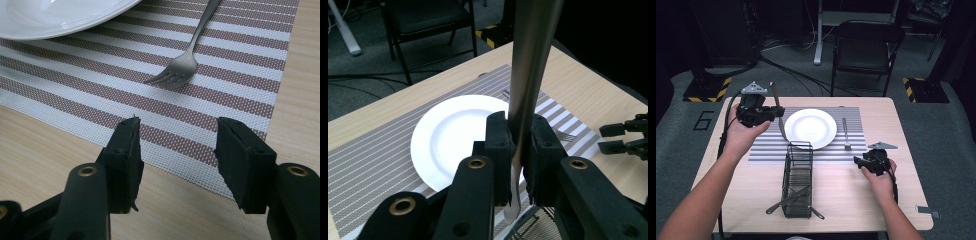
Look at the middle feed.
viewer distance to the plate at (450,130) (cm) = 41.0
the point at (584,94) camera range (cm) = 50.9
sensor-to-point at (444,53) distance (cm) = 156.6
